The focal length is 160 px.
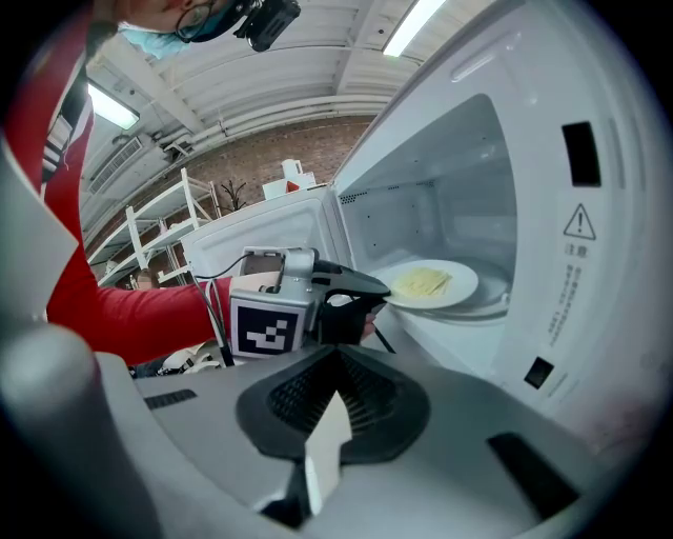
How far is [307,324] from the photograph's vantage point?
110 millimetres

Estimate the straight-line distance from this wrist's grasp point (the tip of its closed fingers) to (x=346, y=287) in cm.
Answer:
7.6

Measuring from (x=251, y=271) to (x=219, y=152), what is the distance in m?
2.46

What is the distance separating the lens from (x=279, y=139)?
64.85 inches

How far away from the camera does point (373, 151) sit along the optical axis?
4.69 inches

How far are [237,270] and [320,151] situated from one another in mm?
2102

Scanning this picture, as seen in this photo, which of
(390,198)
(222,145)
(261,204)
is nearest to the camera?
(261,204)

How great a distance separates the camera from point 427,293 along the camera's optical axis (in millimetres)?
186

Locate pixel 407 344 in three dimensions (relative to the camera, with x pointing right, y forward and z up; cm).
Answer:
(9.1, 18.7, -10.7)

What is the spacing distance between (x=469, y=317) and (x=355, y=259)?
21.4 cm

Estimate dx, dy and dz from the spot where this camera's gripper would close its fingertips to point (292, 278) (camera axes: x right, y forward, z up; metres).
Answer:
(-0.034, 0.031, 0.040)

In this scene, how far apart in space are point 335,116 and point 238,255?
245.0cm

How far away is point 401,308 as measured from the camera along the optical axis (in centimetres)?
19.8

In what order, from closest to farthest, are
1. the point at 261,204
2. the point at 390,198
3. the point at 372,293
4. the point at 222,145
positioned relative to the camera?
the point at 372,293
the point at 261,204
the point at 390,198
the point at 222,145

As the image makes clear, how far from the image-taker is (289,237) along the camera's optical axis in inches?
11.29

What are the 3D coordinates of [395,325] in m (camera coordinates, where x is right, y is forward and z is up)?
(0.088, 0.228, -0.096)

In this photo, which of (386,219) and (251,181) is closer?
(386,219)

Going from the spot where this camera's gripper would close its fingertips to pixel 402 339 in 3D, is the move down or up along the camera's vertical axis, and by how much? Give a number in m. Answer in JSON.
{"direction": "down", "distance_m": 0.052}

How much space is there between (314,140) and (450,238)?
216.8 cm

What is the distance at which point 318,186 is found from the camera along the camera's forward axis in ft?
0.88

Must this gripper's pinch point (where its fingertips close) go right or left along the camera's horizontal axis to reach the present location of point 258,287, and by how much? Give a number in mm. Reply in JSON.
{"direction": "left", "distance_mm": 67}

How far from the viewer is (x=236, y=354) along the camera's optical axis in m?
0.10

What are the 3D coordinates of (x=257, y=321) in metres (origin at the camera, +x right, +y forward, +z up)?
(-0.055, 0.096, -0.039)

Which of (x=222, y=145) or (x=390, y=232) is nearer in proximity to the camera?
(x=390, y=232)

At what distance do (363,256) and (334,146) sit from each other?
2135mm

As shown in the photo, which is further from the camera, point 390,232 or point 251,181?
point 251,181

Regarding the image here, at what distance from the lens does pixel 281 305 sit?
9.8cm
